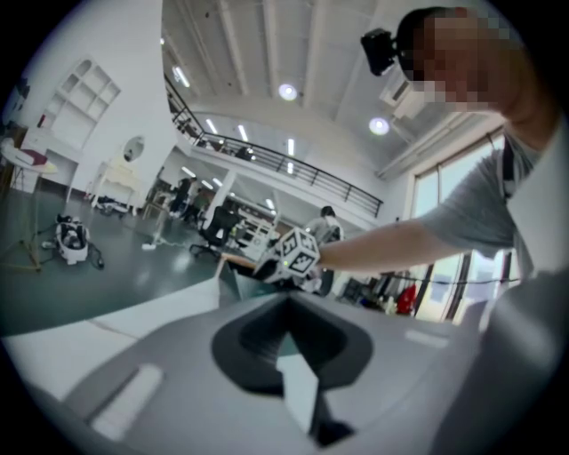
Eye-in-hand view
Input: Quick one: depth of the spot at pixel <331, 164>?
Output: 4.31 metres
Input: What depth does the camera see the spot at pixel <285, 111> at?
Output: 4.38 metres
Input: Give the depth of the spot at pixel <359, 142> relative to the camera.
Output: 4.23 metres
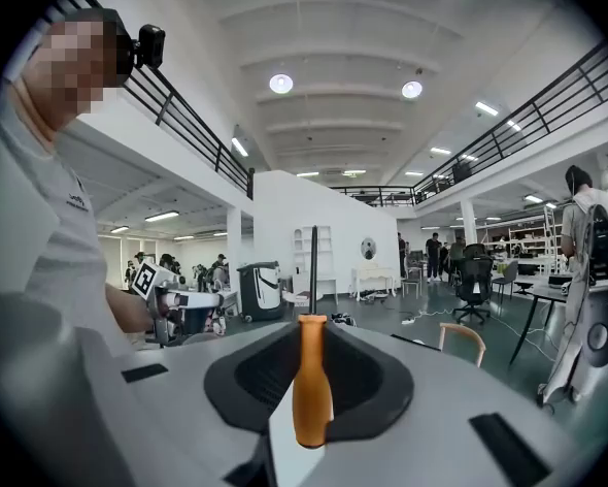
Input: Quick one: depth of the spot at pixel <411, 138>?
Output: 4.50 metres
Input: What depth does the camera see the spot at pixel <300, 129> at?
Output: 5.26 metres
Input: Give the depth of the spot at pixel <367, 172> relative to the camera.
Output: 7.98 metres
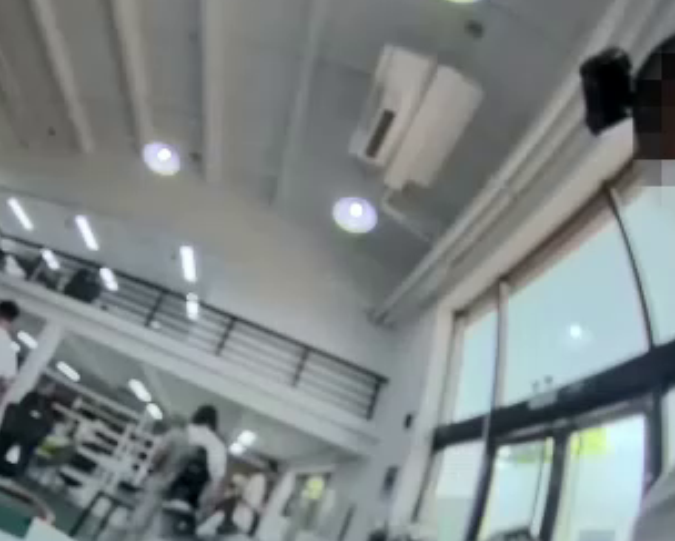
Input: Quick one: depth of the spot at pixel <36, 136>?
Output: 5.35 metres
Input: What depth does the camera see the spot at pixel <240, 371> at?
Output: 4.26 metres
Input: Give the depth of the spot at pixel <403, 174> relative to the camera.
Output: 4.36 metres
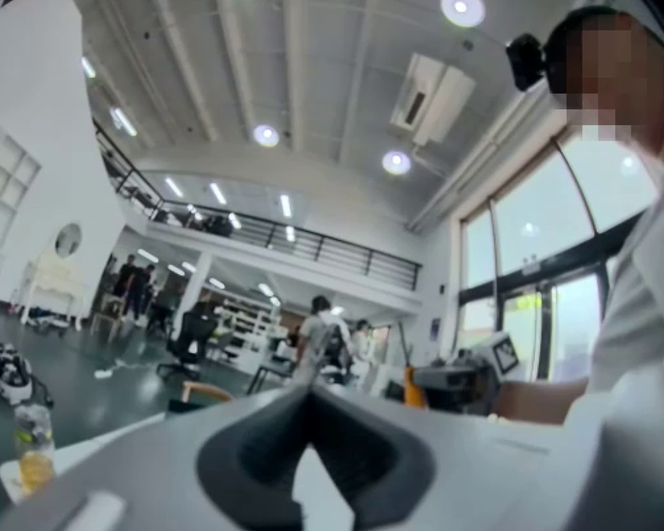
Input: Quick one: depth of the spot at pixel <219, 186>?
Output: 6.48 metres
Input: What depth does the camera see the spot at pixel <439, 347> at?
Output: 3.17 metres
Input: Give the depth of the spot at pixel <340, 200> relative to the camera.
Output: 5.18 metres
